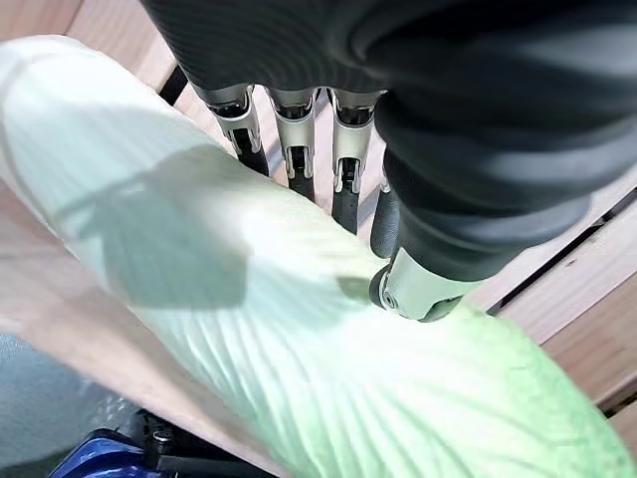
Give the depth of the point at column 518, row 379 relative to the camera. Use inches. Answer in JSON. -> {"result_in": 4.7}
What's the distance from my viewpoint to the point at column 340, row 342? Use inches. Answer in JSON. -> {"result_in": 4.3}
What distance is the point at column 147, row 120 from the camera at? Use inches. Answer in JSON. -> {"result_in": 5.2}
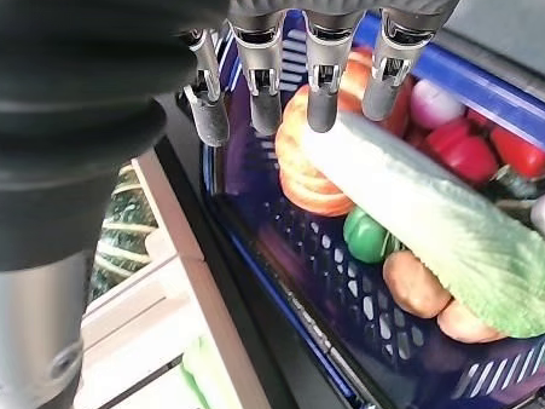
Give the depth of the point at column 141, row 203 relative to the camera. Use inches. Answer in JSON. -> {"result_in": 20.6}
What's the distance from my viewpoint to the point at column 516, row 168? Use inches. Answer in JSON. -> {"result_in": 16.1}
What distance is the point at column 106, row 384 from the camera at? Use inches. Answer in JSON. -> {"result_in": 24.2}
